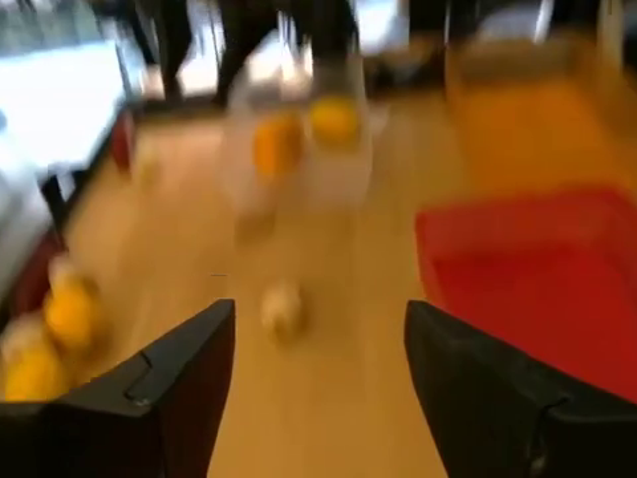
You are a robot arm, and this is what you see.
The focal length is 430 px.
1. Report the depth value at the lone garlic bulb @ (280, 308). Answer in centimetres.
38.8
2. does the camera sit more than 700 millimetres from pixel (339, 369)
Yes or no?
No.
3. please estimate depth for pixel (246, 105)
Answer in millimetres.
640
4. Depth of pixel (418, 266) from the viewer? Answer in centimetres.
45.0
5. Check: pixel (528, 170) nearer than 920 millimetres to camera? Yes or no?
Yes.
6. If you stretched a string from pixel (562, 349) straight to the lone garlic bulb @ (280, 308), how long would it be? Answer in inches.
9.5
